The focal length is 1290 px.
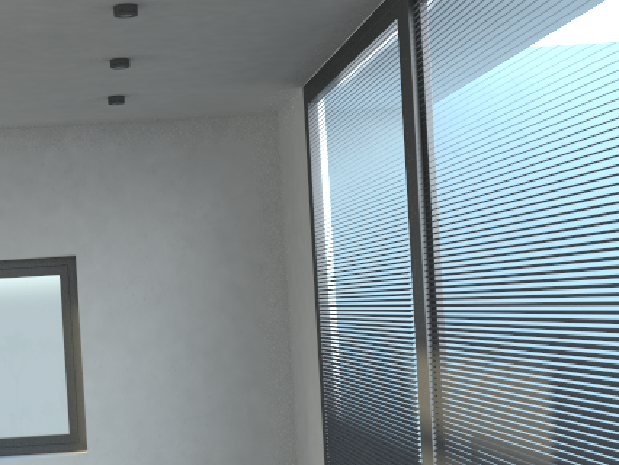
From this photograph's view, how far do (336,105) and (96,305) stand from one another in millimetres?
2089

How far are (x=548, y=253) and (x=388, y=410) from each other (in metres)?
1.75

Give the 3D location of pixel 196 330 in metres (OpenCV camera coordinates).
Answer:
(-0.61, 0.54, 7.03)

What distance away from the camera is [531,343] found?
10.5ft

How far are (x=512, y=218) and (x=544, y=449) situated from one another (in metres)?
0.61

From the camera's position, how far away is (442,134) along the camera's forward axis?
404cm

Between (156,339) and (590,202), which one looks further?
(156,339)

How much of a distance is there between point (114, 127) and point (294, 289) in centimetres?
133

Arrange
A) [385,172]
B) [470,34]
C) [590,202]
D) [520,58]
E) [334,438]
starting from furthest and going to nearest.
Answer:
[334,438] → [385,172] → [470,34] → [520,58] → [590,202]

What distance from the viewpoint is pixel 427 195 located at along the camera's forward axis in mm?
4220

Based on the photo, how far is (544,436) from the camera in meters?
3.15

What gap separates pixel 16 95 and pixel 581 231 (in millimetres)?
3548

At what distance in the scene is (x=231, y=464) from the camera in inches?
276

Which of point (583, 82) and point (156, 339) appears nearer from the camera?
point (583, 82)

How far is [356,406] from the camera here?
5.45 m

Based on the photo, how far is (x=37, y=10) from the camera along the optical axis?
4.28m

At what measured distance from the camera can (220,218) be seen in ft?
23.3

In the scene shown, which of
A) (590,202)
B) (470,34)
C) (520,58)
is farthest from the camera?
(470,34)

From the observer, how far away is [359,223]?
5.22 metres

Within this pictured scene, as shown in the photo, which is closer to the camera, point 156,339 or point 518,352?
point 518,352

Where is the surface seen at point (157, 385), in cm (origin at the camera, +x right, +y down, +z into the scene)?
(-83, 84, 698)

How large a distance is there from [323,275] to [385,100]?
1.55 m

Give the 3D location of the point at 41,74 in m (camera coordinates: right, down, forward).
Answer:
(-1.13, -0.67, 5.42)
